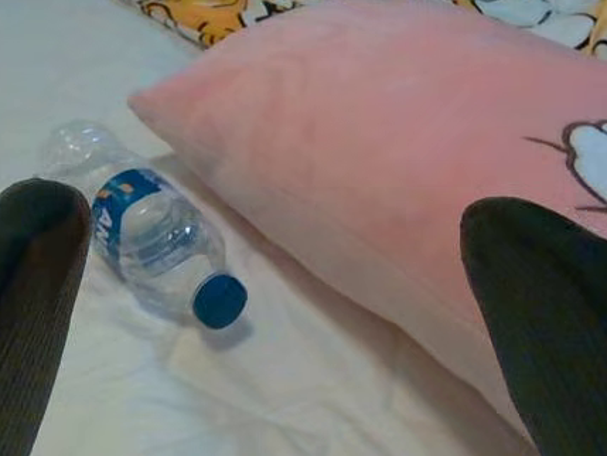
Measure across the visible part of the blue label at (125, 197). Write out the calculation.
True size ≈ 5.3 cm
Endpoints: (99, 244), (142, 169)
Size in pixels = √((142 − 99)² + (244 − 169)²) = 86 px
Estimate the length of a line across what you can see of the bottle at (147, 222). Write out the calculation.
True size ≈ 6.3 cm
Endpoints: (104, 260), (180, 194)
Size in pixels = √((180 − 104)² + (260 − 194)²) = 101 px
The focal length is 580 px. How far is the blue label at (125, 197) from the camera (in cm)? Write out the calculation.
Distance from the camera = focal length × true size / size in pixels = 580 × 5.3 / 86 = 35.7 cm
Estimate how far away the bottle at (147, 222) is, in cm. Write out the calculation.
Distance from the camera = focal length × true size / size in pixels = 580 × 6.3 / 101 = 36.2 cm
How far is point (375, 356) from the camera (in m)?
0.304
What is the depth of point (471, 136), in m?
0.241
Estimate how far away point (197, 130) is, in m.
0.376
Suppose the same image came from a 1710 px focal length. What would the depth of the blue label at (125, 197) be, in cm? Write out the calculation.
Distance from the camera = focal length × true size / size in pixels = 1710 × 5.3 / 86 = 105.4 cm
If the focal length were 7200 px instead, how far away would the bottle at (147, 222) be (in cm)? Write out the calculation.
Distance from the camera = focal length × true size / size in pixels = 7200 × 6.3 / 101 = 449.1 cm
